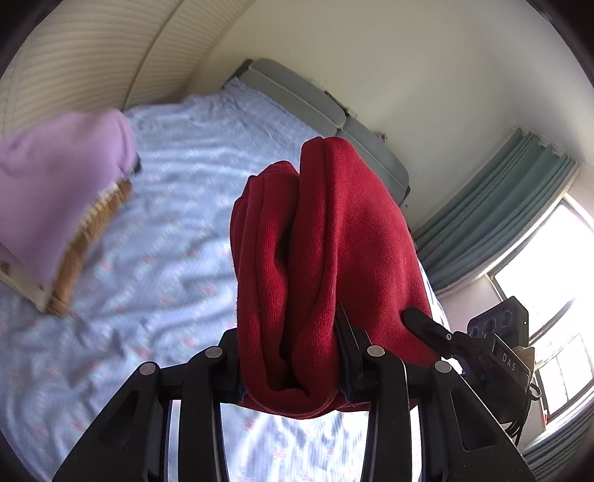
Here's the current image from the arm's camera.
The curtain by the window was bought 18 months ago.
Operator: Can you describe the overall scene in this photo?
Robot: A black gripper holds a folded piece of red fabric in a bedroom. Behind it is a bed with a pale blue patterned cover and a grey headboard, with a purple cloth draped over something on the left. A second robot arm and a bright window are on the right.
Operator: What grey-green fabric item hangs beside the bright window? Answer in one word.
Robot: Curtain
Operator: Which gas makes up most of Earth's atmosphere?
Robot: Nitrogen makes up most of Earth's atmosphere.
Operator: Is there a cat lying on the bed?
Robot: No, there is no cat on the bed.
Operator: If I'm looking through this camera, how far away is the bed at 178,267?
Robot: Roughly 30.0 cm
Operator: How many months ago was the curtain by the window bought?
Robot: The curtain was bought 18 months ago.
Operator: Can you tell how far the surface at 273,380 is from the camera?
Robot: Roughly 7.5 cm
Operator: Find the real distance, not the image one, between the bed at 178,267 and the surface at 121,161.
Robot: Roughly 17.0 cm
